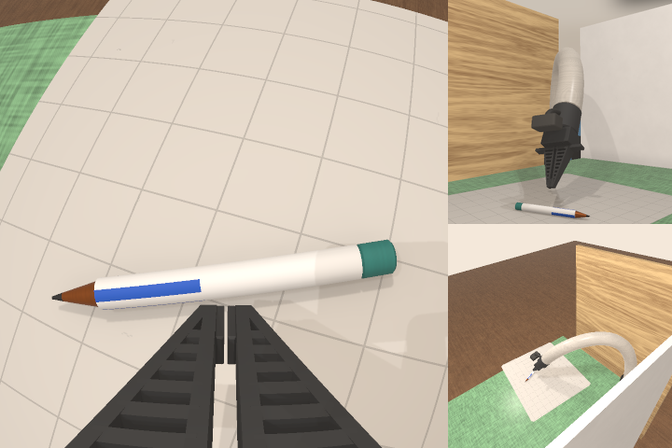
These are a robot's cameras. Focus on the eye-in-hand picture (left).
Q1. How much farther away does the spot at [353, 104] sit than the marker @ [237, 277]? Roughly is fine. Don't use digits.
A1. three centimetres

Q2. Find the distance between the spot at [353, 104] and the marker @ [237, 277]. Roughly is fine. Don't use digits.
A2. ten centimetres

Q3. Is the spot at [174, 260] set back farther from the camera than the spot at [125, 15]?
A3. no

Q4. Please tell me the depth of the spot at [131, 114] as seen from the camera. Roughly is fine. Don't use digits.
A4. seventeen centimetres

Q5. The spot at [256, 19] or the spot at [204, 175]: which one is nearer the camera?
A5. the spot at [204, 175]

